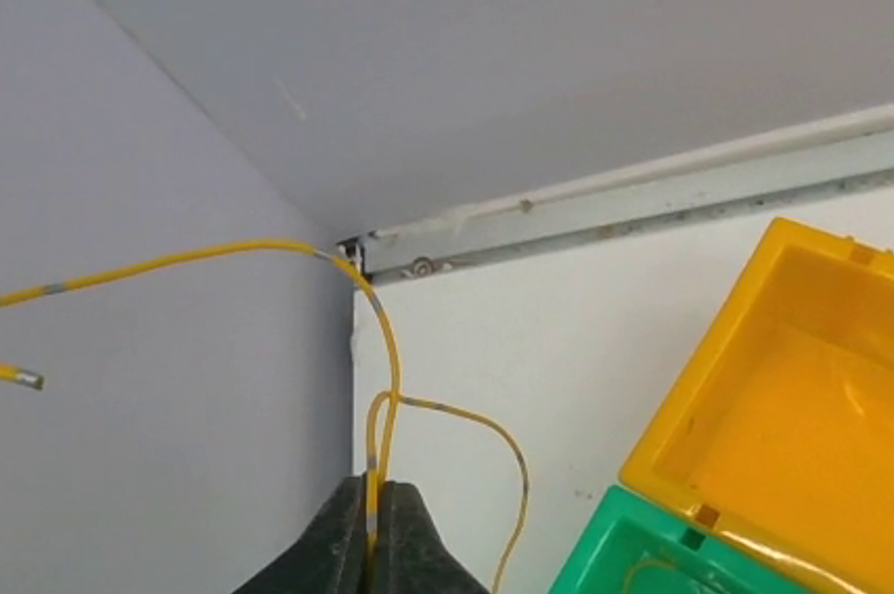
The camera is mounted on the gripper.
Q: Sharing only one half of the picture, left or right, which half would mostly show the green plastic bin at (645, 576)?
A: right
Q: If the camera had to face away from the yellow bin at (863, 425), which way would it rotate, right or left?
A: left
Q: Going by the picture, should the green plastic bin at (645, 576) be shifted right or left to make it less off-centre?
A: left
